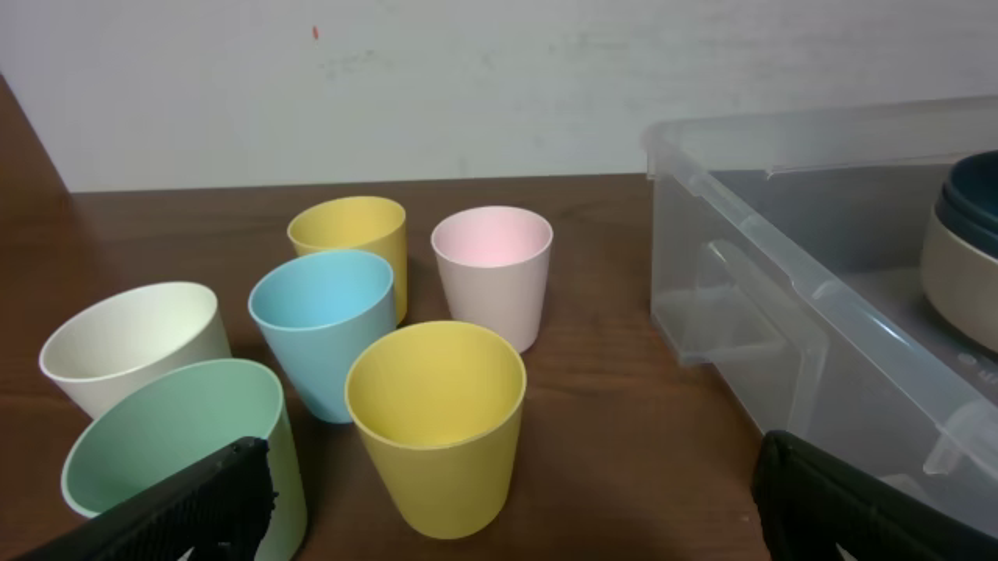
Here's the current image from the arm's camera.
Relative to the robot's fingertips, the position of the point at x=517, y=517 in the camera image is lower.
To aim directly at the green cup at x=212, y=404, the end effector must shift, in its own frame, down.
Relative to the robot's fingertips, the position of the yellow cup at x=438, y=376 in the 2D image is higher.
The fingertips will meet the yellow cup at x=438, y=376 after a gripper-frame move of 3.1 centimetres left, 8.1 centimetres down and 13.5 centimetres forward.
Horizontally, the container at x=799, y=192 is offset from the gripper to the right.
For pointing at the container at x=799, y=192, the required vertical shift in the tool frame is down.
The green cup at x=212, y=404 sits 19.3 centimetres from the gripper's fingertips.
